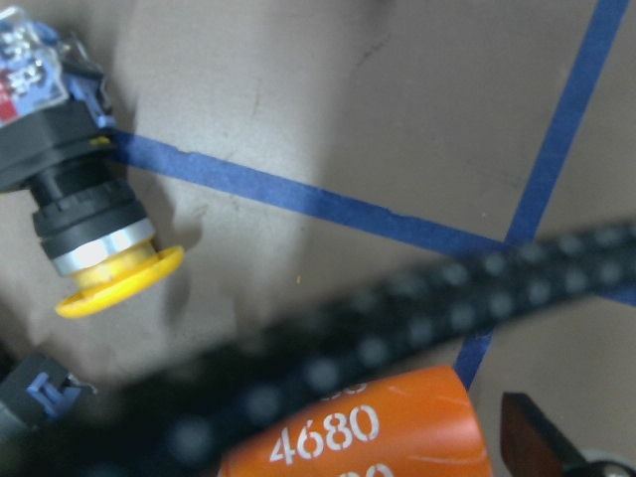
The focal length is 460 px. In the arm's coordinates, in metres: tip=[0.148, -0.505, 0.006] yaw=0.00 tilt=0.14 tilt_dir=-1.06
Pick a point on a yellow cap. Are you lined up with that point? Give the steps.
Yellow cap: pixel (137, 267)
Spot straight below the gripper: (356, 405)
Gap right in the picture: about -0.064 m
Gap up in the picture: about 0.057 m
Picture right, in the arm's axes = (cos(yaw), sin(yaw)) = (cos(0.00), sin(0.00)) = (1.000, 0.000)
Picture up, in the arm's axes = (-sin(yaw), cos(yaw)) = (0.000, 1.000)
Move = gap right * picture right + gap up * picture up = -0.064 * (1.000, 0.000) + 0.057 * (0.000, 1.000) = (-0.064, 0.057) m
Goal = tip + move = (0.148, -0.505) + (-0.064, 0.057) = (0.084, -0.448) m
Length of the move = sqrt((-0.064)^2 + 0.057^2) = 0.086 m
Lined up (within 0.02 m)? 0.086 >= 0.02, so no
